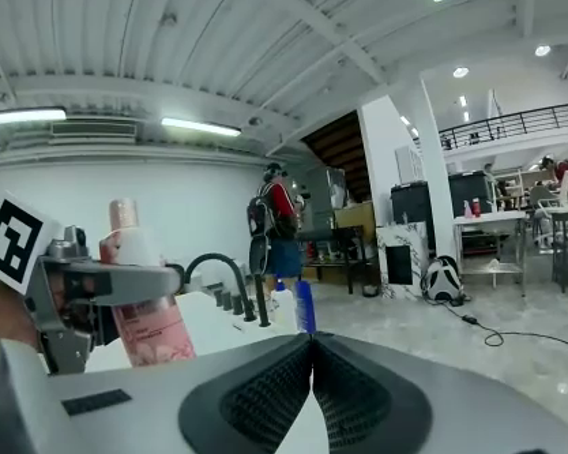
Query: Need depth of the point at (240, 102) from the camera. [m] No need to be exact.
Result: Approx. 2.7 m
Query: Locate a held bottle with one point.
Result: (145, 306)
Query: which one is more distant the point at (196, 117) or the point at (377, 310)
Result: The point at (196, 117)
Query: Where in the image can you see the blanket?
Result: Blanket not visible
